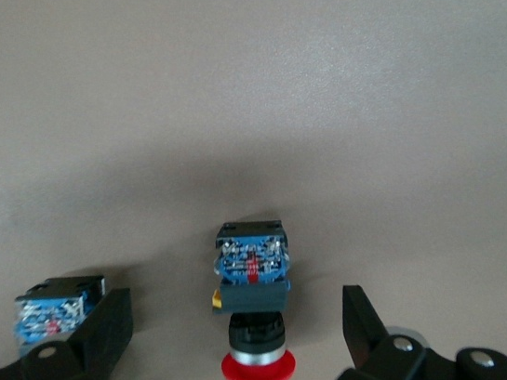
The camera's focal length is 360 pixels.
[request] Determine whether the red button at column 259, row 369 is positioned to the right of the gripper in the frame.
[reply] yep
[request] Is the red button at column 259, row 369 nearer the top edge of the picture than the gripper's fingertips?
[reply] Nope.
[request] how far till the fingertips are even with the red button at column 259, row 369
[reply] Around 1.1 centimeters to go.
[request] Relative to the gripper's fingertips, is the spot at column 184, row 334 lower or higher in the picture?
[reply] The spot at column 184, row 334 is lower in the picture.
